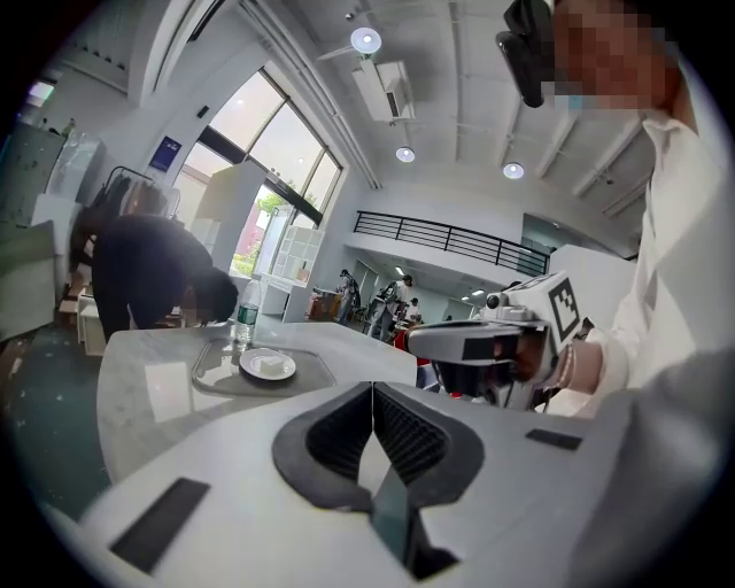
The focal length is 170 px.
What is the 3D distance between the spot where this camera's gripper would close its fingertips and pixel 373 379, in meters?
0.53

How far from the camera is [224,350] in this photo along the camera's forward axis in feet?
1.29

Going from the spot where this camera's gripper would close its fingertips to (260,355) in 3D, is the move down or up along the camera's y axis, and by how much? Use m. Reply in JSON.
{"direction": "down", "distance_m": 0.132}

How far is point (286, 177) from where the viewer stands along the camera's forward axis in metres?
3.17

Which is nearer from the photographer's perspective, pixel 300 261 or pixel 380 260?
pixel 300 261

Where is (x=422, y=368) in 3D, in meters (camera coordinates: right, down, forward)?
(0.290, 0.414, 0.897)

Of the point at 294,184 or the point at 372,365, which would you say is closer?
the point at 372,365

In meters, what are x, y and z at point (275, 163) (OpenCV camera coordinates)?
(-1.945, -2.682, 2.788)

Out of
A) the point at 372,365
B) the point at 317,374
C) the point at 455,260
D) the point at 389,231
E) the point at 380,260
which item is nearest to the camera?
the point at 317,374

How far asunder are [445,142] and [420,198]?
1.84 m

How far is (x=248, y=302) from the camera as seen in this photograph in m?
0.47

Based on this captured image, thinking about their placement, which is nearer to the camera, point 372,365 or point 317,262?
point 372,365

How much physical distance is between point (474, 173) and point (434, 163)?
1349mm

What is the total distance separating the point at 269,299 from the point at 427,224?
4520 mm

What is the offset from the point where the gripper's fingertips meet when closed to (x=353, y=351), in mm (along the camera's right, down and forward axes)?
(-86, 218, 670)

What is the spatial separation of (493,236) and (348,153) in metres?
4.66

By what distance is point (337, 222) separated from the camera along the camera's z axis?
4.66 metres

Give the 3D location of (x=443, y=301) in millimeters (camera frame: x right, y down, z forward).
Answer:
(3263, 335, 7268)

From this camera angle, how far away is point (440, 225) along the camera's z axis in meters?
4.58

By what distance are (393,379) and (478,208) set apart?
554.8 centimetres

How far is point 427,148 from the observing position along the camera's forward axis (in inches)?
167.48

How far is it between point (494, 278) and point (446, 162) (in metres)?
3.97

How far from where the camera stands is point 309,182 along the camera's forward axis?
367.5 centimetres

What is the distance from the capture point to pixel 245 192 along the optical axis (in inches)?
52.47

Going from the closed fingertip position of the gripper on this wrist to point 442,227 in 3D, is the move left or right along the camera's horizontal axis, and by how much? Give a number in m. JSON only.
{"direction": "right", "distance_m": 2.088}

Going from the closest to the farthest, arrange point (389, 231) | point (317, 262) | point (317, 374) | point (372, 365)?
point (317, 374)
point (372, 365)
point (317, 262)
point (389, 231)

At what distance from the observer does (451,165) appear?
14.880 ft
